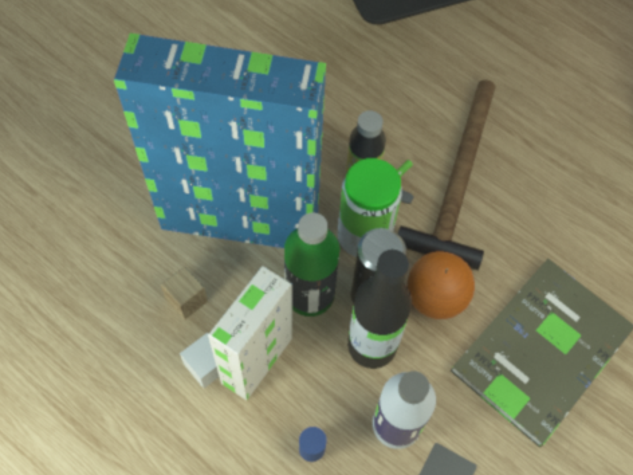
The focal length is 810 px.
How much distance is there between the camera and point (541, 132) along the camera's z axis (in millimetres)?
1121

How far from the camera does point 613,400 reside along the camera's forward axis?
950mm

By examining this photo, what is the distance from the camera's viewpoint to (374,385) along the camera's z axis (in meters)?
0.953

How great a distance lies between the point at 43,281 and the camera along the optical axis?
39.52 inches

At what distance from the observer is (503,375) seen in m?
0.944

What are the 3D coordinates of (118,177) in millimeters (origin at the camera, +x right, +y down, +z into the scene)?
(-256, -77, 1071)

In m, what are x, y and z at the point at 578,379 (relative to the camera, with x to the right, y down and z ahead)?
(0.308, 0.167, 0.944)

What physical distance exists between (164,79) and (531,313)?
1.691 feet

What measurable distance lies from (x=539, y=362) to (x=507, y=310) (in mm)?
73

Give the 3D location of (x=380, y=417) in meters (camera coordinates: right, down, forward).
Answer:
(0.068, 0.192, 0.867)

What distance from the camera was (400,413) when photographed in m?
0.819

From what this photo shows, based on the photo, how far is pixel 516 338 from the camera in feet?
3.166

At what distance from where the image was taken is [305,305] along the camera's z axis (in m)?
0.958

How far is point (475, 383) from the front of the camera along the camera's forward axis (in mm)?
939
